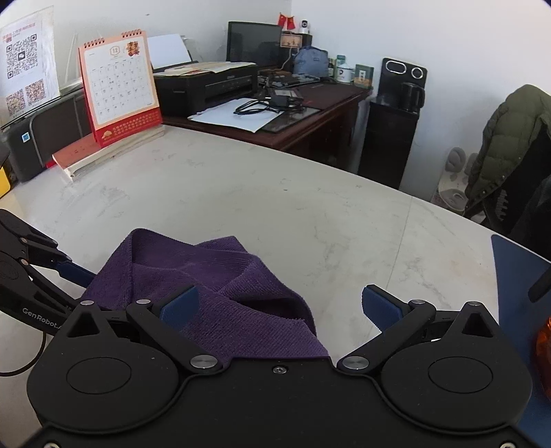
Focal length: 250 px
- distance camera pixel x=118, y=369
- In camera coordinates, pixel x=118, y=369 has a depth of 4.7cm.
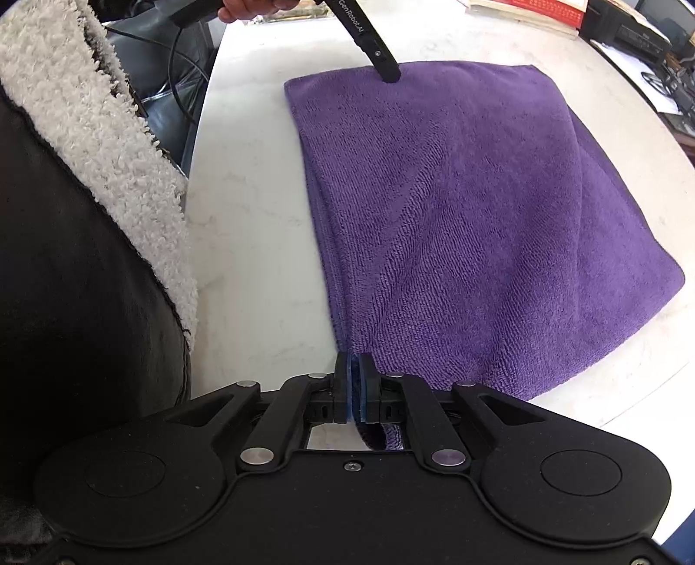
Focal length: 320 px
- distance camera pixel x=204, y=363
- In camera coordinates, pixel x=204, y=363 has a depth of 17.8cm.
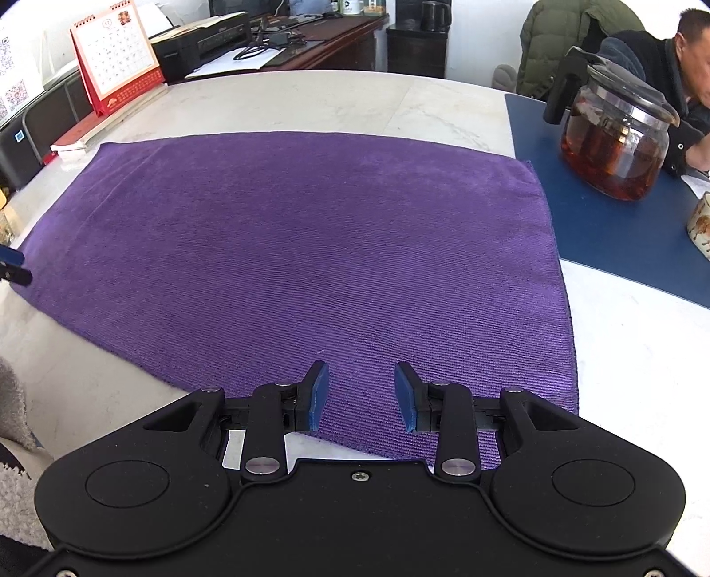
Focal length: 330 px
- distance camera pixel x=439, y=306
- In camera coordinates, pixel x=439, y=306 has a depth of 21.5cm.
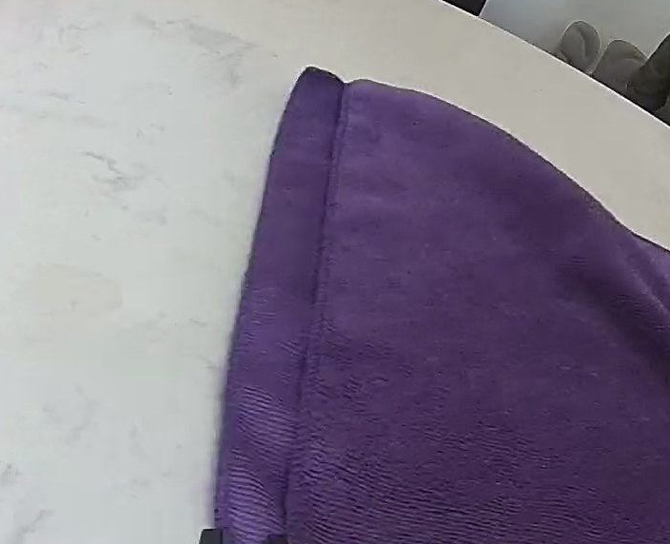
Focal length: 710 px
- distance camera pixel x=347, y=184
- In camera coordinates, pixel x=347, y=184 has a depth of 34.7cm.
